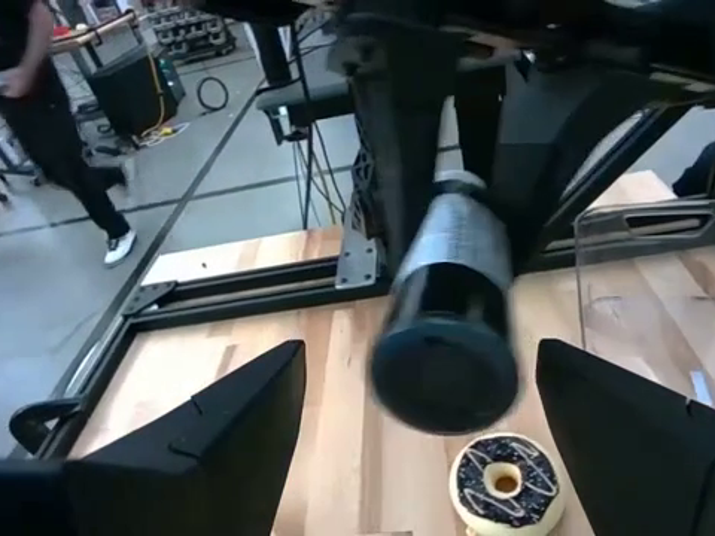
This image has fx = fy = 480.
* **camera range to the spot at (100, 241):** 291.5 cm
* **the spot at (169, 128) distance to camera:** 431.4 cm
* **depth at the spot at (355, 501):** 39.5 cm
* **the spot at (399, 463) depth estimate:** 41.1 cm
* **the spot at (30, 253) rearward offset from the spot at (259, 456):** 292.8 cm
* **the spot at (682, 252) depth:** 52.1 cm
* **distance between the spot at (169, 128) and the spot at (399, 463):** 447.4 cm
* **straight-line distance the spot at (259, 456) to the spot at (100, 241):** 321.6 cm
